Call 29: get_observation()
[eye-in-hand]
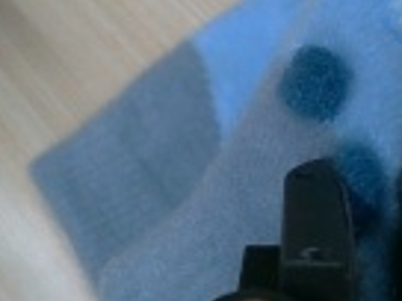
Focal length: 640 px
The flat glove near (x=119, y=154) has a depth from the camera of 20 cm.
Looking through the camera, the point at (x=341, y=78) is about 9 cm away.
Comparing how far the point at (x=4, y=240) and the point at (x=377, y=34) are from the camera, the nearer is the point at (x=377, y=34).
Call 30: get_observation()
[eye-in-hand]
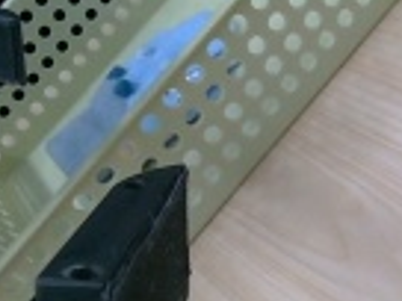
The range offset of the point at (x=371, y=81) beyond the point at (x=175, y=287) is 23 cm.
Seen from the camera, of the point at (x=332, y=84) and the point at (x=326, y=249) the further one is the point at (x=332, y=84).
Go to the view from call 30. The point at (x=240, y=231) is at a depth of 32 cm.
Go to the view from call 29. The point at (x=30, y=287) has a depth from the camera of 21 cm.
